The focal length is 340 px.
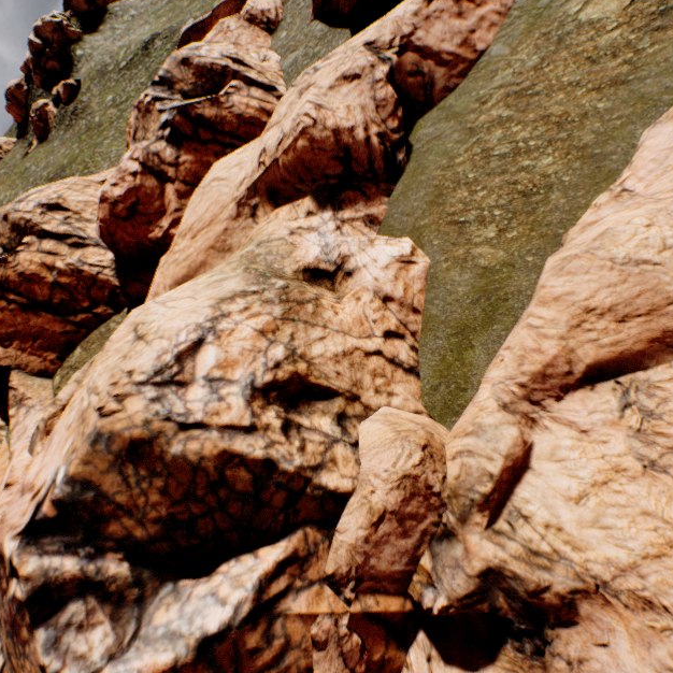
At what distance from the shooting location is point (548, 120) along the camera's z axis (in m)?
12.1

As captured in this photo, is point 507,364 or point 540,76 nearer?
point 507,364

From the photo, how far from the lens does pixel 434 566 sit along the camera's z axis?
23.0 feet

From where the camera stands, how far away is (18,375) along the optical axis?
23.6 metres

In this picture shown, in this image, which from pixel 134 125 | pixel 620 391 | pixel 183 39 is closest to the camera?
pixel 620 391

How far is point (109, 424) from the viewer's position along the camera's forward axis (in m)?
7.17

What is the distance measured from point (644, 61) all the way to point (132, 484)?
19071 mm

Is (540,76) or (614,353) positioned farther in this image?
(540,76)

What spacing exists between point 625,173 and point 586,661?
11.5m

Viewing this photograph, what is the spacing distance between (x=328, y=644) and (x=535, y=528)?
4.64m

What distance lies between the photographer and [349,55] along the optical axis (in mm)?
15747

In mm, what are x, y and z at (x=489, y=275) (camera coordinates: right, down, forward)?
(4870, -1922, 10896)

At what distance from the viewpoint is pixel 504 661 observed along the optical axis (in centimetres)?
655

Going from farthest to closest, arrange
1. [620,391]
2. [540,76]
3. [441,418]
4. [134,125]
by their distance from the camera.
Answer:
[134,125], [540,76], [441,418], [620,391]

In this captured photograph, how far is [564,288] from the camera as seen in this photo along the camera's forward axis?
759 cm

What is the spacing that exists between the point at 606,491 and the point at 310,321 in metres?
7.40

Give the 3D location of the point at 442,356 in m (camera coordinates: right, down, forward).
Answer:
(3.30, 0.62, 10.66)

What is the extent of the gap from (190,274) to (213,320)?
10178 mm

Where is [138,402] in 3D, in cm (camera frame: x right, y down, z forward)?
(-428, 143, 745)

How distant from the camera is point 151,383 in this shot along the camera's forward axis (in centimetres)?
771

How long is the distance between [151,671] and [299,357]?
6.52 m

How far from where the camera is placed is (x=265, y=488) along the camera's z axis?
23.5ft
